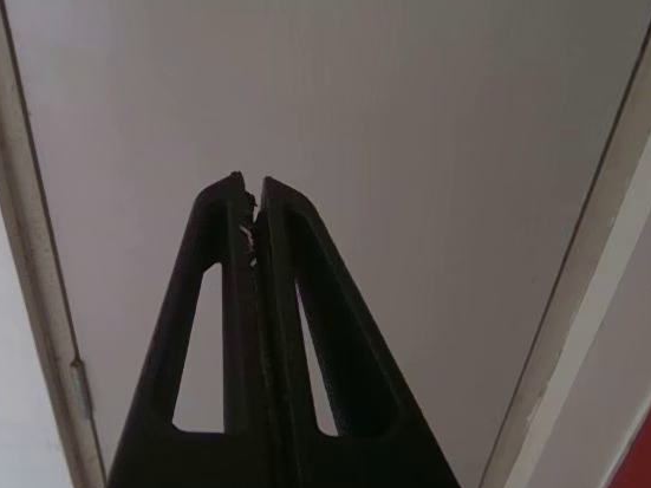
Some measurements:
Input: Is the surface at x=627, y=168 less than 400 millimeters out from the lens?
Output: nope
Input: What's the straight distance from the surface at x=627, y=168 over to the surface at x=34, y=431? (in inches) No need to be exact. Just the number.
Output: 27
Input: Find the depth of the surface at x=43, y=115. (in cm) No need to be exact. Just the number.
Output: 64
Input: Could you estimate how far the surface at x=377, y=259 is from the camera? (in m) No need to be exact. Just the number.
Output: 0.78
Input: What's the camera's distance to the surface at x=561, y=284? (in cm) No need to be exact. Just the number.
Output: 82
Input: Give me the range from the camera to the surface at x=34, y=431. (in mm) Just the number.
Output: 889
